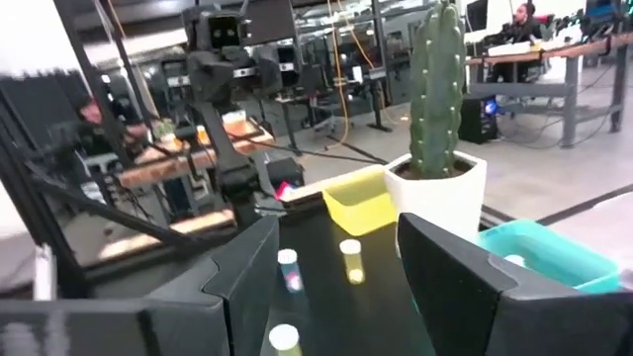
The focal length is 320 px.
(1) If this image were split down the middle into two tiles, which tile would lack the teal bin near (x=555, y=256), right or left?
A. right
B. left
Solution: B
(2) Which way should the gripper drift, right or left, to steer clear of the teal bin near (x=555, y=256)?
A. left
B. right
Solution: A
